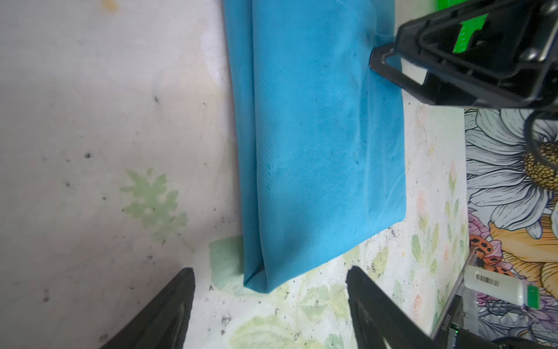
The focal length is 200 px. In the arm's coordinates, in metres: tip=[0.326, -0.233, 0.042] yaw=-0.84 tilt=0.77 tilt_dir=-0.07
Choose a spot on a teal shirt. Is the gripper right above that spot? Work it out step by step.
Teal shirt: at (317, 136)
Where the gripper would land: (247, 264)
Offset right in the picture ≈ 0.039 m
Offset up in the picture ≈ 0.071 m
Picture right, in the arm's axes = (cos(yaw), sin(yaw)) = (cos(-0.84), sin(-0.84)) = (0.667, -0.745)
Picture up, in the arm's axes = (-sin(yaw), cos(yaw)) = (0.745, 0.667)
Move = offset right * picture right + offset up * picture up = 0.039 * (0.667, -0.745) + 0.071 * (0.745, 0.667) = (0.079, 0.018) m
New position = tip + move = (0.326, -0.233) + (0.079, 0.018) = (0.405, -0.215) m
Length of the move = sqrt(0.079^2 + 0.018^2) = 0.081 m
Lined up (within 0.02 m)? 0.081 >= 0.02, so no
